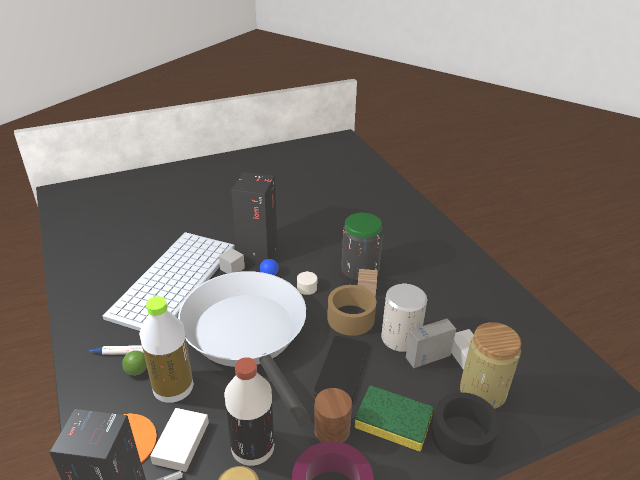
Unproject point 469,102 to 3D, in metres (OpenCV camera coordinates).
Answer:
(0.926, -0.852, 3.595)

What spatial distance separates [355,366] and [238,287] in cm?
30.5

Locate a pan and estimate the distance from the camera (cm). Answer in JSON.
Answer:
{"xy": [247, 324], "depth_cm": 112.6}

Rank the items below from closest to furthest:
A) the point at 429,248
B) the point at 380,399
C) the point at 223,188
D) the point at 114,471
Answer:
the point at 114,471 → the point at 380,399 → the point at 429,248 → the point at 223,188

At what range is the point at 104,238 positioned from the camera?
1.351 meters

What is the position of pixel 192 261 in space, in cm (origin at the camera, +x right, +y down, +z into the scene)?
(-27.7, 4.7, 126.0)

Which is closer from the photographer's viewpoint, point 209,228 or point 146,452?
point 146,452

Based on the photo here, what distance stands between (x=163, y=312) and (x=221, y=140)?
882 millimetres

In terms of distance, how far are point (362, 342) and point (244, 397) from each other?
0.336 meters

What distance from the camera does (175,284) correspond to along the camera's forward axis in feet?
3.941

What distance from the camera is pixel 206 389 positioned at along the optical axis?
1003 millimetres

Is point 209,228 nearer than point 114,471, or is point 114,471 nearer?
point 114,471

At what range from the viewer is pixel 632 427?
1.694 m

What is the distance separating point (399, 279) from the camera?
1.249 meters

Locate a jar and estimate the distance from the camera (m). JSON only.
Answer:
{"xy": [361, 244], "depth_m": 1.179}

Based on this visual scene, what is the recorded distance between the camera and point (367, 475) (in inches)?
32.50

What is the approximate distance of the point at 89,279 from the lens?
123.2 centimetres

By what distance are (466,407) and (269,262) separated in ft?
1.632

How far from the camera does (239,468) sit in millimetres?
737
